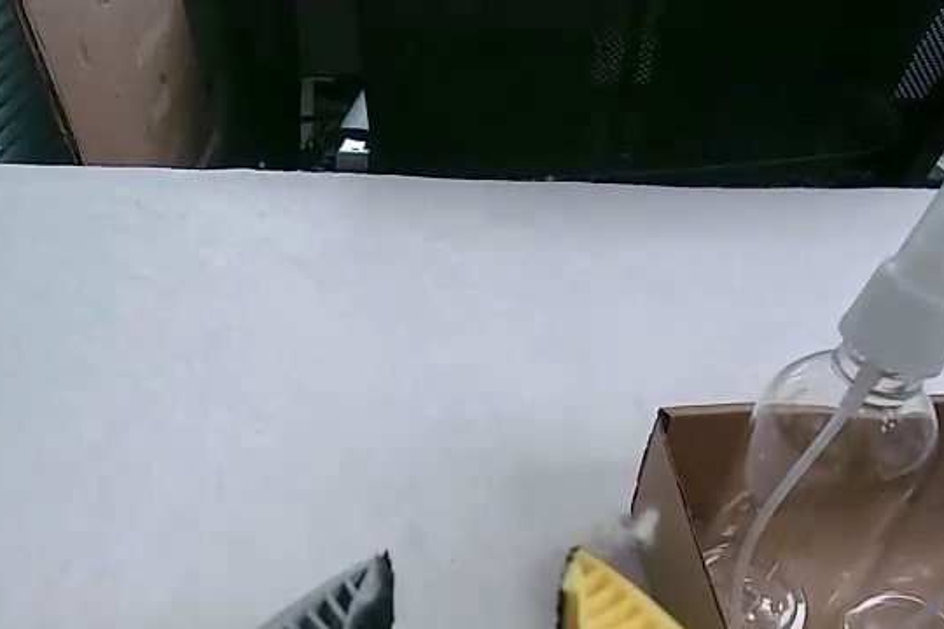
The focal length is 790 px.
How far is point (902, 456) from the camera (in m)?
0.19
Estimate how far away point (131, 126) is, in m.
1.13
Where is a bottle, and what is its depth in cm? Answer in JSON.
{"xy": [841, 437], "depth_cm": 19.1}
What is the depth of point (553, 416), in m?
0.31
